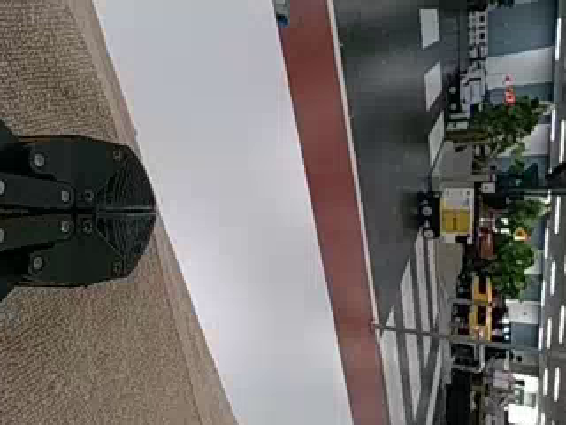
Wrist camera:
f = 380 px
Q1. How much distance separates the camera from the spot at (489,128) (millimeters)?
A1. I'd say 7976 millimeters.

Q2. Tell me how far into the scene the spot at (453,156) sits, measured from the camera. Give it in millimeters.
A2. Depth: 7814 millimeters.

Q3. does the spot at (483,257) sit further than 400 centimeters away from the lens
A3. Yes

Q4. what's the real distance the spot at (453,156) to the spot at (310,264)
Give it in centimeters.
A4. It comes to 825.8 centimeters.

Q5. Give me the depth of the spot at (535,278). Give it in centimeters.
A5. The spot at (535,278) sits about 1176.3 centimeters away.

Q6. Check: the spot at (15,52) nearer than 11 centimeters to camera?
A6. No

